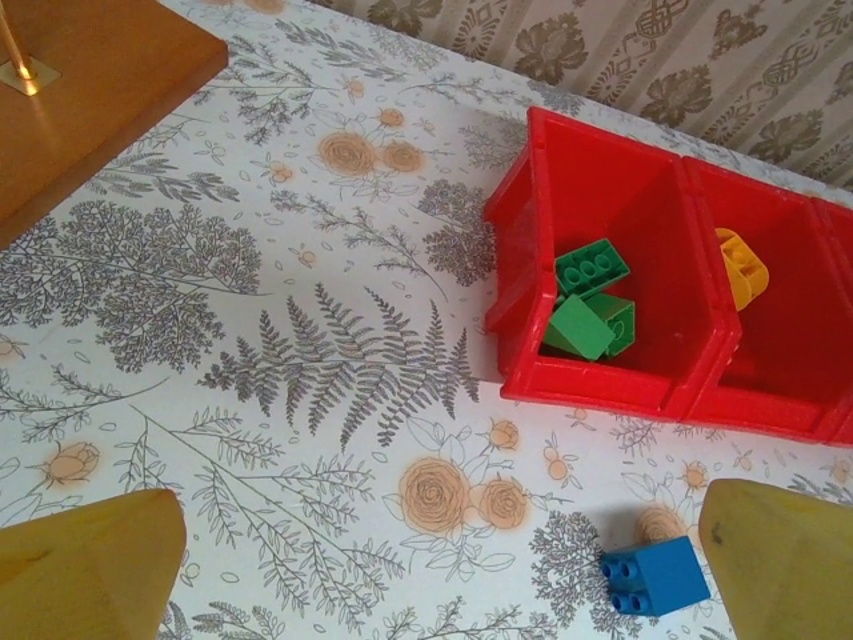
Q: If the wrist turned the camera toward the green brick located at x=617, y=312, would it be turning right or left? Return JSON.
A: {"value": "right"}
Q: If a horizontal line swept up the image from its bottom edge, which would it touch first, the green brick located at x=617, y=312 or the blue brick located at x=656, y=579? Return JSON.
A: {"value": "the blue brick"}
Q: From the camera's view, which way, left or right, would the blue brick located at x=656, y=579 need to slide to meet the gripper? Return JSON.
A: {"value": "left"}
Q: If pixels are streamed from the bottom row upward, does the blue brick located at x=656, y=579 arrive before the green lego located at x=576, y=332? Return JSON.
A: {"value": "yes"}
